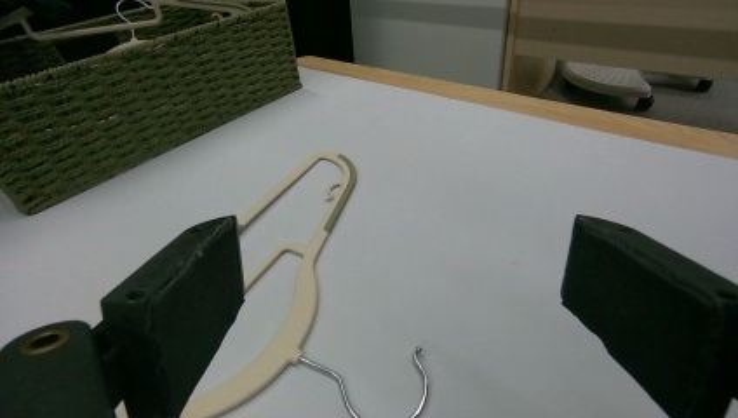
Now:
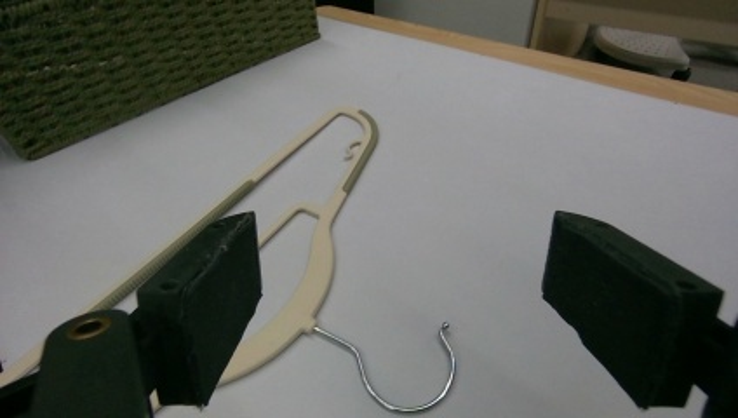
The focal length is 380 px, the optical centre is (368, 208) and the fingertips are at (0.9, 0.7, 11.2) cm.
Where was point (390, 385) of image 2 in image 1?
[371, 407]
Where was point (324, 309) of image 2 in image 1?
[309, 340]
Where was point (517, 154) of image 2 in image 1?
[483, 189]
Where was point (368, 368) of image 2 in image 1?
[350, 392]
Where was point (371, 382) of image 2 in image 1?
[353, 406]
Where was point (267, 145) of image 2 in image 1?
[254, 191]
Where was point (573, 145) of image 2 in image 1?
[532, 179]
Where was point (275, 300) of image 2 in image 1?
[264, 335]
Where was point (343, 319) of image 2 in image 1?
[327, 349]
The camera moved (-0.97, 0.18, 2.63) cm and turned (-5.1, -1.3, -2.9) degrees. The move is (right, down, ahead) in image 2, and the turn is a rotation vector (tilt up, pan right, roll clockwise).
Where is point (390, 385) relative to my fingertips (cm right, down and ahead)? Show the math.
In image 1: (371, 407)
Lens distortion: small
Without the rotation = (371, 407) rotated by (5.1, 1.3, 2.9) degrees = (370, 366)
Disparity in x = 370 − 390 = -20 px
Pixels from centre = 370 − 368 = 2 px
Depth = (focal length × move right − pixels from centre × move ahead) ÷ disparity = (380 × (-0.97) − 2 × 2.63) ÷ (-20) = (-368.6 − 5.26) ÷ (-20) = -373.86 ÷ (-20) = 18.7 cm
Right of the camera = (x − centre x) × depth ÷ focal length = (390 − 368) × 18.7 ÷ 380 = 1.1 cm
Down from the camera = (y − centre y) × depth ÷ focal length = (385 − 208) × 18.7 ÷ 380 = 8.7 cm
From the fingertips = (right, down, depth) − fingertips = (1.1, 8.7, 18.7) − (0.9, 0.7, 11.2) = (0.2, 8.0, 7.5) cm
If I closed now, would that point be between the fingertips? no
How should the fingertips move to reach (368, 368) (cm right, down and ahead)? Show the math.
In image 1: (350, 392)
Lens distortion: small
Without the rotation = (350, 392) rotated by (5.1, 1.3, 2.9) degrees = (351, 351)
Disparity in x = 351 − 368 = -17 px
Pixels from centre = 351 − 368 = -17 px
Depth = (focal length × move right − pixels from centre × move ahead) ÷ disparity = (380 × (-0.97) − (-17) × 2.63) ÷ (-17) = (-368.6 − (-44.71)) ÷ (-17) = -323.89 ÷ (-17) = 19.1 cm
Right of the camera = (x − centre x) × depth ÷ focal length = (368 − 368) × 19.1 ÷ 380 = 0.0 cm
Down from the camera = (y − centre y) × depth ÷ focal length = (368 − 208) × 19.1 ÷ 380 = 8.0 cm
From the fingertips = (right, down, depth) − fingertips = (0.0, 8.0, 19.1) − (0.9, 0.7, 11.2) = (-0.9, 7.3, 7.9) cm
If I closed now, would that point be between the fingertips? no
